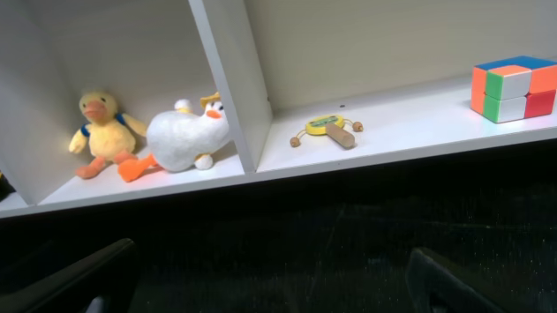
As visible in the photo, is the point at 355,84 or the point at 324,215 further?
the point at 355,84

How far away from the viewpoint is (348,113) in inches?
16.29

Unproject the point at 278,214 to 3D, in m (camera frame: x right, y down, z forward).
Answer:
(0.000, 0.081, 0.399)

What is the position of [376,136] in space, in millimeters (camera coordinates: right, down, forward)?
(113, -23, 335)

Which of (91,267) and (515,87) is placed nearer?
(91,267)

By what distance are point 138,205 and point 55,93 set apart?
0.705ft

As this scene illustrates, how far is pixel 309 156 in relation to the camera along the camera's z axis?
328 millimetres

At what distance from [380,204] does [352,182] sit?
59 mm

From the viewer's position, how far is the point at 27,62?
0.400 m

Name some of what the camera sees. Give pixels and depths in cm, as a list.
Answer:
- colour cube (514, 87): 28.0 cm
- white plush goose (184, 137): 34.0 cm
- yellow plush duck (104, 132): 43.0 cm
- small wooden rattle toy (328, 130): 35.4 cm

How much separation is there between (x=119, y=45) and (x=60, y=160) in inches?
7.60

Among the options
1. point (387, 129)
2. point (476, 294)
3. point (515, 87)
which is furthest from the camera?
point (387, 129)

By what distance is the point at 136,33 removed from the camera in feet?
1.364

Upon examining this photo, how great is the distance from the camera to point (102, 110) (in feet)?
1.388

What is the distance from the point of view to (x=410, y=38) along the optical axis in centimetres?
42.6

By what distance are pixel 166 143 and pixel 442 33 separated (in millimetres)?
414

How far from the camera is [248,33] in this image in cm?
39.6

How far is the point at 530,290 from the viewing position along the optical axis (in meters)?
0.237
